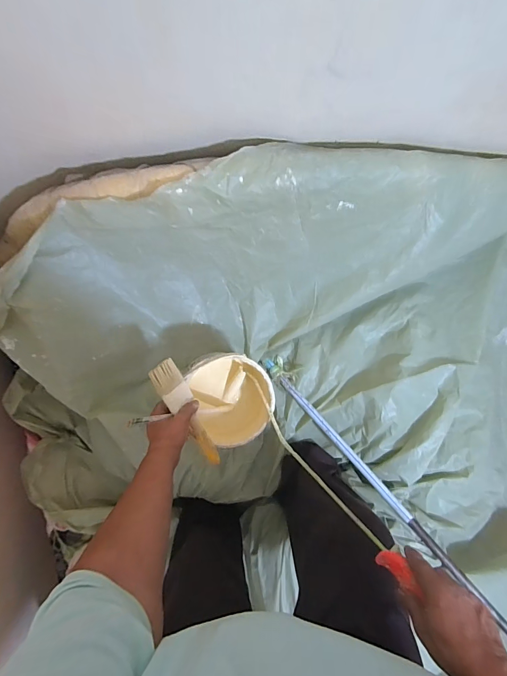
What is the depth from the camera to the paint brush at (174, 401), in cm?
59.9
